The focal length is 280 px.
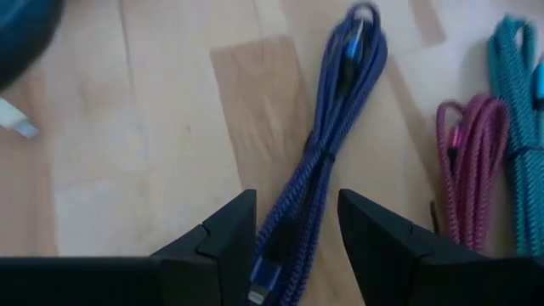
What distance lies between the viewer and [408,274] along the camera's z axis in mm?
61

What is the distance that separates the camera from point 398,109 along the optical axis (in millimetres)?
148

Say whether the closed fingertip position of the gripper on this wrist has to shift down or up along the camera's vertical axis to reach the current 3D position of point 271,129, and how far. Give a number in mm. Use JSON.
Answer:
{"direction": "up", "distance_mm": 33}

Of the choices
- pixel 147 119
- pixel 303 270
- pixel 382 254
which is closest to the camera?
pixel 382 254

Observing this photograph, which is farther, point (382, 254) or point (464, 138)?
point (464, 138)

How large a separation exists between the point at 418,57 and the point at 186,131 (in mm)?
135

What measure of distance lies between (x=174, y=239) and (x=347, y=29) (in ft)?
0.44

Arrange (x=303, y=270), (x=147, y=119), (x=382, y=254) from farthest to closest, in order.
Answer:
(x=147, y=119) → (x=303, y=270) → (x=382, y=254)

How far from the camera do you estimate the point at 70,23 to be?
6.04 inches

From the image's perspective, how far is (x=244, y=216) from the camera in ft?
0.27

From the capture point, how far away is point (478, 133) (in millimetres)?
130

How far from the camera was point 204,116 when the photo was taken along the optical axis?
14.3 cm

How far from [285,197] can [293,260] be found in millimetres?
27

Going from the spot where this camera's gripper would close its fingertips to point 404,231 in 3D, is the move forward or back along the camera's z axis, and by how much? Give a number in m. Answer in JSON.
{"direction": "back", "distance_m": 0.040}

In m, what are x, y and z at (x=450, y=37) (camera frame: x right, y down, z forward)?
(0.104, -0.069, 0.160)

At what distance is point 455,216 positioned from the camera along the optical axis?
0.398 ft

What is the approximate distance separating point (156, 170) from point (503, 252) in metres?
0.17

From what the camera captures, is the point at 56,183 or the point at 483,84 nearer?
the point at 56,183

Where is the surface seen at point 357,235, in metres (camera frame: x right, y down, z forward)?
(0.027, 0.025, 0.088)

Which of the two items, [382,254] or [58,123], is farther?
[58,123]

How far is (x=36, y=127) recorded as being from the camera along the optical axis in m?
0.14

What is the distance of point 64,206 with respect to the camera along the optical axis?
13.0 centimetres

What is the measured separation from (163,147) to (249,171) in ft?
0.15

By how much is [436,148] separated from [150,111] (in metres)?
0.15

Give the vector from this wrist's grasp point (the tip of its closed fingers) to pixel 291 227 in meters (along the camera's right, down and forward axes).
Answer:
(-0.002, 0.013, 0.012)

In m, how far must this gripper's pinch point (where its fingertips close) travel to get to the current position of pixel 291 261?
0.03

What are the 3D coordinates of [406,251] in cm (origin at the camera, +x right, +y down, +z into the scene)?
(3.0, 2.1, 6.2)
